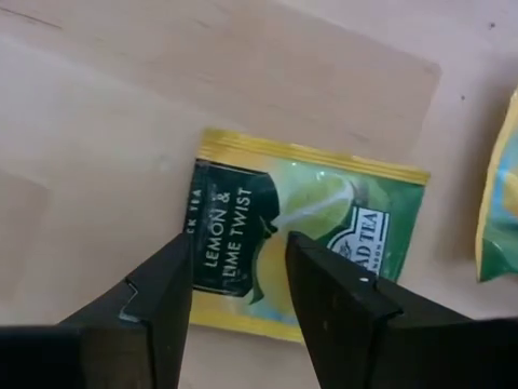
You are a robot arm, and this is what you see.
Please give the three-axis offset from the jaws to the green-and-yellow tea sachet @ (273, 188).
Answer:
right: 1.0 cm, up: 1.6 cm, forward: 1.5 cm
